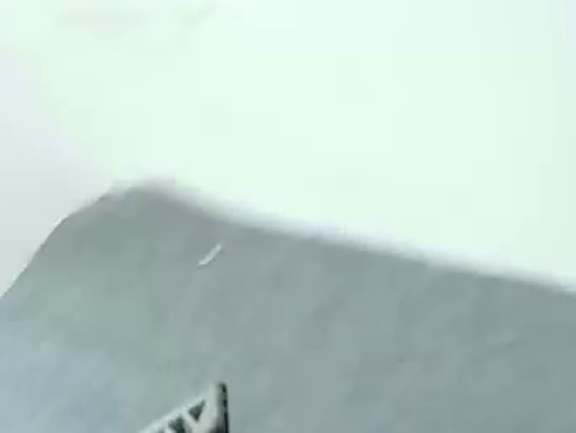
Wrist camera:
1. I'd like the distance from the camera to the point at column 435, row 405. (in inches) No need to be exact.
roughly 17 in
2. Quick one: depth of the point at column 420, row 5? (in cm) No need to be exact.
roughly 46 cm
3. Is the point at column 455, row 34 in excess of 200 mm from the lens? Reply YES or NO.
YES
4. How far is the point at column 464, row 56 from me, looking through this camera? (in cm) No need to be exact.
roughly 46 cm
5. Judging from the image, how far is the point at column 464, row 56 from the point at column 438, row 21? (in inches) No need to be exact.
roughly 1 in
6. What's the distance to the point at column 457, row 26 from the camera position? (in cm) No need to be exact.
roughly 45 cm
